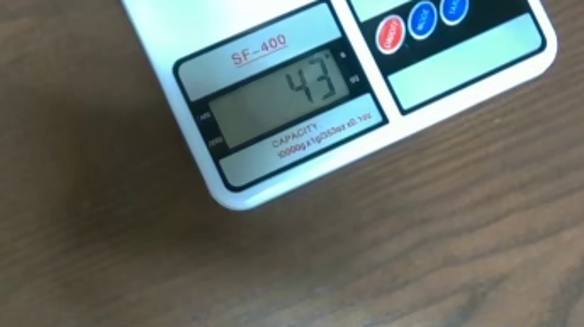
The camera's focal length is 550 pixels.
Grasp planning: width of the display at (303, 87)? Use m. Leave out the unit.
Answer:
0.020
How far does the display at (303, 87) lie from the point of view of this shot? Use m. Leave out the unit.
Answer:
0.212
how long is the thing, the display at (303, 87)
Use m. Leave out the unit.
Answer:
0.051
